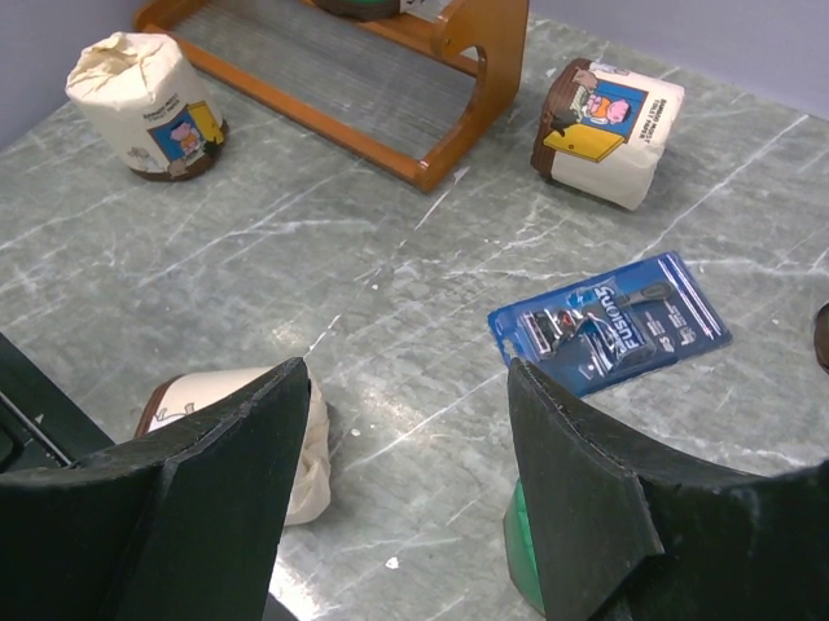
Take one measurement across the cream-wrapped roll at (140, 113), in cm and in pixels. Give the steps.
Actual size ~ 12.1 cm
Edges: (107, 142), (194, 68)
Size in the image = sqrt((194 - 107)**2 + (142 - 68)**2) = 114 px
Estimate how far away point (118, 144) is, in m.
0.54
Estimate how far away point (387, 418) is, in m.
0.44
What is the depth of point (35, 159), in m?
0.62
